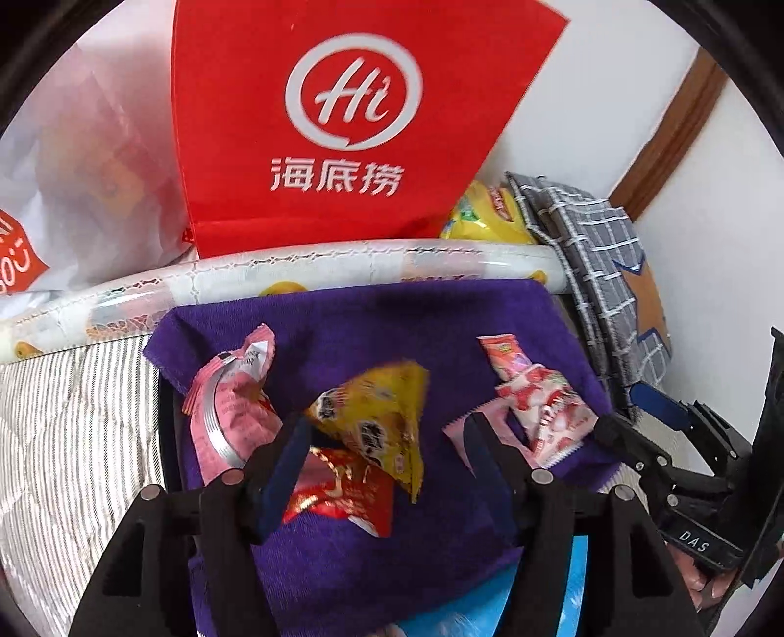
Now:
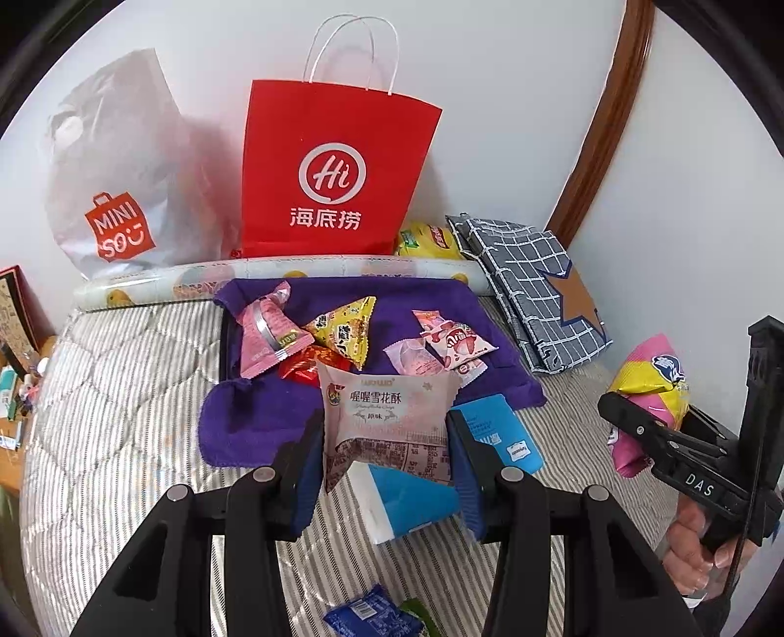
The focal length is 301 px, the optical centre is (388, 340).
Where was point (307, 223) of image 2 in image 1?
[304, 185]
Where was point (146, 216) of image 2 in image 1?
[23, 225]
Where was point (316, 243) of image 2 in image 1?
[319, 220]
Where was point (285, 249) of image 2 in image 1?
[265, 230]
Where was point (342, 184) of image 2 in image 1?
[373, 114]
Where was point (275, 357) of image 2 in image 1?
hidden
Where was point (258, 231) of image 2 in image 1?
[214, 204]
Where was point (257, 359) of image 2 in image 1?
hidden
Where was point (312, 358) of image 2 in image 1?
[334, 490]
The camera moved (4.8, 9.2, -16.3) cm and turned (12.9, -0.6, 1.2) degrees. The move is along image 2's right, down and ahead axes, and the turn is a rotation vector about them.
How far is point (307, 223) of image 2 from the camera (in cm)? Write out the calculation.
In image 1: (304, 185)
Lens distortion: too large to triangulate
Depth by eye: about 37.5 cm
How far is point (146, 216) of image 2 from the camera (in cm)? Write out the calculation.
In image 1: (23, 225)
Lens distortion: too large to triangulate
Depth by eye: about 24.3 cm
